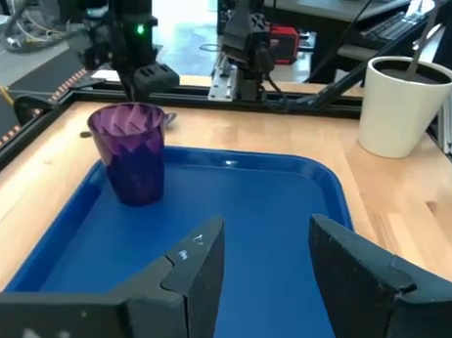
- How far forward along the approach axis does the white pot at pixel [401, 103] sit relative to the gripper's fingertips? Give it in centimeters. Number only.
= 38.4
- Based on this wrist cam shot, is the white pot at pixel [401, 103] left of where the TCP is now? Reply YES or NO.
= NO
